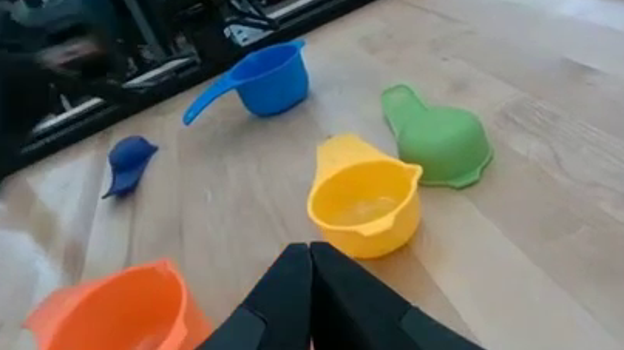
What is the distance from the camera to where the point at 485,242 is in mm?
282

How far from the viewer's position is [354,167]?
1.063 feet

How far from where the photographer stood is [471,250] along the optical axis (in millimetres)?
281

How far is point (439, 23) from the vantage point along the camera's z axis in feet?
1.822

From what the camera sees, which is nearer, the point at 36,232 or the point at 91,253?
the point at 91,253

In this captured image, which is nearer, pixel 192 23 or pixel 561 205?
pixel 561 205

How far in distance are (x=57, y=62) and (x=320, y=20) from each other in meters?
0.467

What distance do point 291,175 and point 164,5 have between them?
1.152 ft

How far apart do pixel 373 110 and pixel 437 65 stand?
0.263 ft

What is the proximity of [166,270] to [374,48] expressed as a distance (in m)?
0.385

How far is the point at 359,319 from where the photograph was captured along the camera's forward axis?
0.071m

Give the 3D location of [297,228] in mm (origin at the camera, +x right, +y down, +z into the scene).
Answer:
(-11, 38, 348)

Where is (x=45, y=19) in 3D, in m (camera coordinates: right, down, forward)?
(-0.146, -0.086, 0.259)

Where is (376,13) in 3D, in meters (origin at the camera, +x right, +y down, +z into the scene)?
(0.080, -0.208, 0.655)

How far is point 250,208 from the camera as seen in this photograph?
387mm

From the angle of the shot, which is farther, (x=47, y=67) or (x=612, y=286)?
(x=47, y=67)

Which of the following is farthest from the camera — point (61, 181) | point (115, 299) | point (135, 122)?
point (135, 122)

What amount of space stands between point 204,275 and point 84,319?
0.296 ft

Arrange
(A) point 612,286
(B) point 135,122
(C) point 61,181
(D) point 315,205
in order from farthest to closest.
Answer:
(B) point 135,122
(C) point 61,181
(D) point 315,205
(A) point 612,286

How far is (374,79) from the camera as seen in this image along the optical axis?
497 mm

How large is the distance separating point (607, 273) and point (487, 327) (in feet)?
0.196

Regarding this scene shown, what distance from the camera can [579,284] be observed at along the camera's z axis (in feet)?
0.797

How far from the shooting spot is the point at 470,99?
1.338ft
